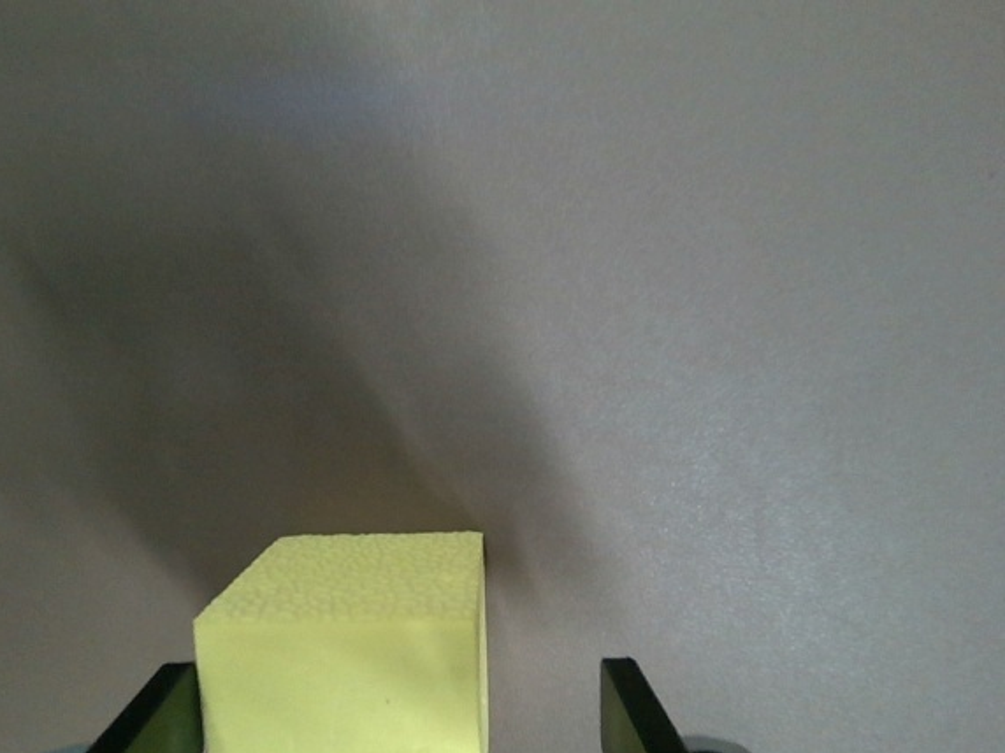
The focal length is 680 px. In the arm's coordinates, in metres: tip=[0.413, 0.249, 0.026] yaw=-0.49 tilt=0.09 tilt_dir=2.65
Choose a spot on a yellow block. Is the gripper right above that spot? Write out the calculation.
Yellow block: pixel (343, 648)
Spot straight below the gripper: (402, 671)
Error right in the image ~ -0.006 m
Error up in the image ~ 0.020 m
Image right, in the arm's axes = (cos(yaw), sin(yaw)) = (cos(-0.49), sin(-0.49)) = (0.882, -0.471)
Image up, in the arm's axes = (-sin(yaw), cos(yaw)) = (0.471, 0.882)
Move = error right * image right + error up * image up = -0.006 * (0.882, -0.471) + 0.020 * (0.471, 0.882) = (0.004, 0.020) m
New position = tip + move = (0.413, 0.249) + (0.004, 0.020) = (0.417, 0.269) m
Length of the move = sqrt(0.004**2 + 0.020**2) = 0.02040 m
Lined up (within 0.02 m)? 0.02040 >= 0.02, so no
